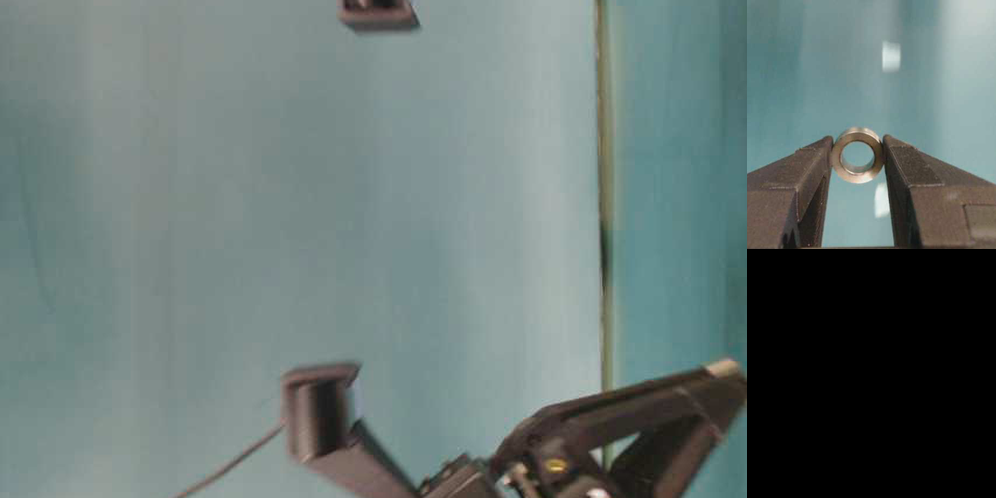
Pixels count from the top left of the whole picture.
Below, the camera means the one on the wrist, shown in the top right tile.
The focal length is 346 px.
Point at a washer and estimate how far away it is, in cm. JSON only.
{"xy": [857, 174], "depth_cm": 16.2}
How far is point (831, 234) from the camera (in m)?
0.22
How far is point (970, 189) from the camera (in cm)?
8.2
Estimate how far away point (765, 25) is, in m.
0.23
